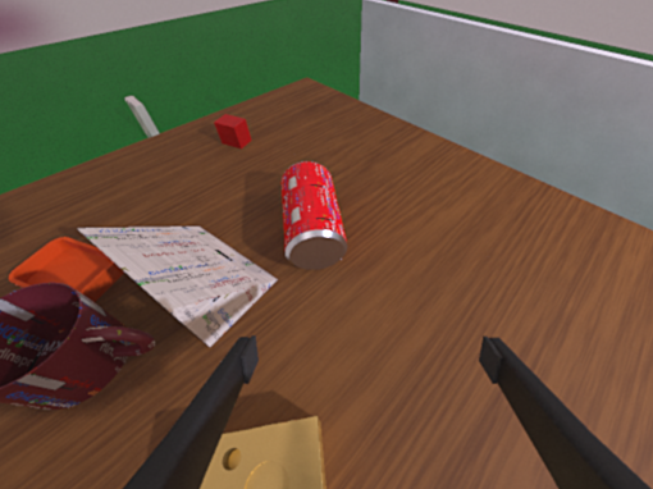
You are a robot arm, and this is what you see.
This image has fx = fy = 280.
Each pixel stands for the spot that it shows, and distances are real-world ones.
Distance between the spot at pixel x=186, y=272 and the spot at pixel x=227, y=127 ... 11 in
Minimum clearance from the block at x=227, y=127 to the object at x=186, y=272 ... 7 in
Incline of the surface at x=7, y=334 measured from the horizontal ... 88 degrees
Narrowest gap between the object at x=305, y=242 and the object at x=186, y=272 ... 1 in
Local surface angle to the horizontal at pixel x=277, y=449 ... 0 degrees
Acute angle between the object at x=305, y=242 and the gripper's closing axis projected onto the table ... 79 degrees
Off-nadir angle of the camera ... 38 degrees
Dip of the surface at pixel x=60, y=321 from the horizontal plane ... 87 degrees
